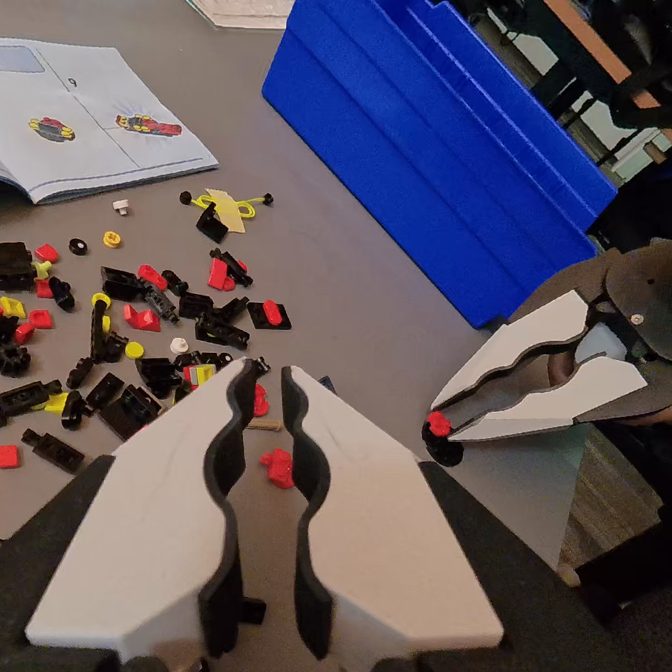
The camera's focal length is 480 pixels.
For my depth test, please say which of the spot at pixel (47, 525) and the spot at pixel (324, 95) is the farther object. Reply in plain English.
The spot at pixel (324, 95), it's more distant.

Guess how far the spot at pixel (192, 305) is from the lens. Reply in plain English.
About 9.6 inches.

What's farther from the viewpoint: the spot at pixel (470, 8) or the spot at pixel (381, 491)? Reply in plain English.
Farther: the spot at pixel (470, 8)

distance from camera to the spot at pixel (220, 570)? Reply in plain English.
Maybe 2.6 inches.

